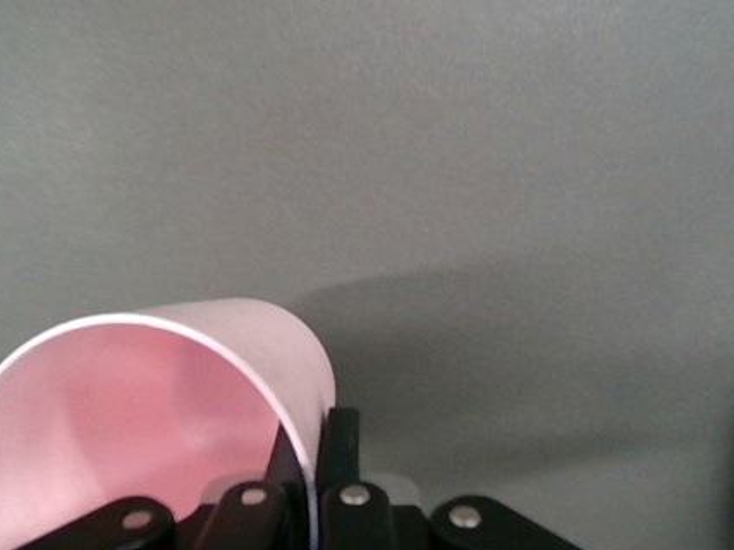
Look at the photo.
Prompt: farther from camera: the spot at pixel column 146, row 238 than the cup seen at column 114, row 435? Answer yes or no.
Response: Yes

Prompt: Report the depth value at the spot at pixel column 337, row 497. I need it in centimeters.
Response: 12.2 cm

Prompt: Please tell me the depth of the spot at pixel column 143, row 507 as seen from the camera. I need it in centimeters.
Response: 11.7 cm

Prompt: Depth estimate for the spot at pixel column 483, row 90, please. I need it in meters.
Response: 0.229 m

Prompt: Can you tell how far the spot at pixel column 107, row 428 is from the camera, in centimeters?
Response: 18.8 cm

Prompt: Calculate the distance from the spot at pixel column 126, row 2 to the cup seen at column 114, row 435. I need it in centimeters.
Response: 14.9 cm

